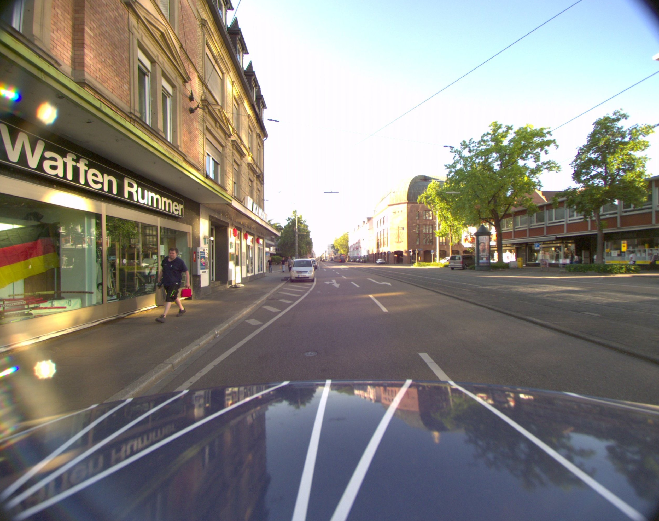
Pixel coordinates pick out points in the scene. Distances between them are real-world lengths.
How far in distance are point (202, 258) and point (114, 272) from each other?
271cm

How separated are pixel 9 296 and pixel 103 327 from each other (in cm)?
146

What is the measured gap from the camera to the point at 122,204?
5417 millimetres

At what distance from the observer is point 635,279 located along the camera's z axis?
16.0 m

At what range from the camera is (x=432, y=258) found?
65.9 metres

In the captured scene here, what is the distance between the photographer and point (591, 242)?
29632 millimetres

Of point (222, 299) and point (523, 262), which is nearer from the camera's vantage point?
point (222, 299)

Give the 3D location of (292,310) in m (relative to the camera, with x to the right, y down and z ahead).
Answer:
(-1.24, 1.64, 7.83)

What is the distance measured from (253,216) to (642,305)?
1488 centimetres

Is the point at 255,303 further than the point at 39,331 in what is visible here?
Yes

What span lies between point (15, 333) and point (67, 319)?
90 centimetres

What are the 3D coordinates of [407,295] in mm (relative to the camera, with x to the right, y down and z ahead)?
(3348, 1477, 10170)

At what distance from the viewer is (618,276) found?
58.5 feet

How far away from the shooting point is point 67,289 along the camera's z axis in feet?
15.8

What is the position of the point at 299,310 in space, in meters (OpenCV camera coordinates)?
(-0.95, 1.63, 7.65)

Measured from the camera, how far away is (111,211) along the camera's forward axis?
5.31m

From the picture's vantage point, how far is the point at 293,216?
211 feet

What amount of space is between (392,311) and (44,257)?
8.15m

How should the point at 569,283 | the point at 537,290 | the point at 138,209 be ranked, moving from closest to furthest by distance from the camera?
the point at 138,209 → the point at 537,290 → the point at 569,283

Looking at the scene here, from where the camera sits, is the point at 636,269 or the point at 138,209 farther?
the point at 636,269

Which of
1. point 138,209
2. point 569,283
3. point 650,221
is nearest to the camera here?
point 138,209

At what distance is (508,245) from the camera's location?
37.7m

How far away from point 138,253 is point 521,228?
135ft
